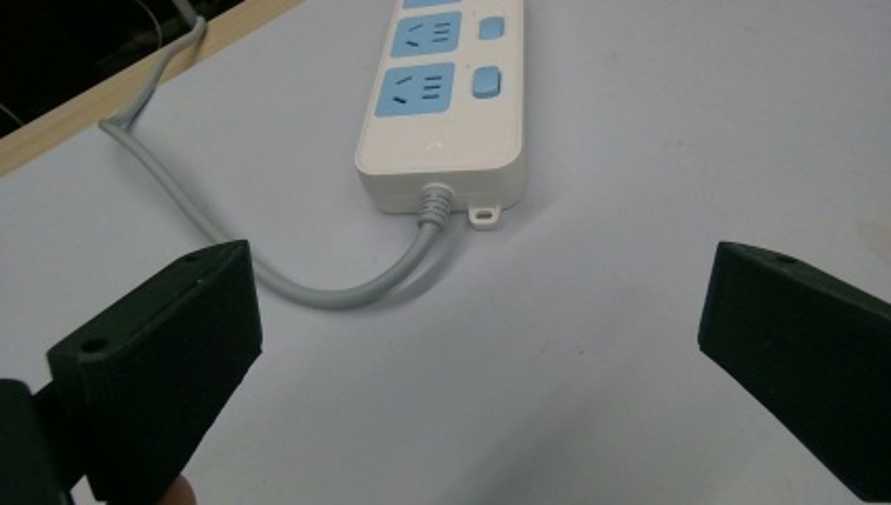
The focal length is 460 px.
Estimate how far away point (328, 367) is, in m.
0.175
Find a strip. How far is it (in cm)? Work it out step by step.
Pixel: (442, 116)
Edge pixels: (366, 114), (524, 114)
Span in pixels = 524 - 366 = 158 px
Actual span ≈ 7.0 cm
Depth = focal length * actual span / span in pixels = 460 * 7.0 / 158 = 20.4 cm
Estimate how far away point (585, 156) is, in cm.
20.6
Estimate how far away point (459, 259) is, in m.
0.190
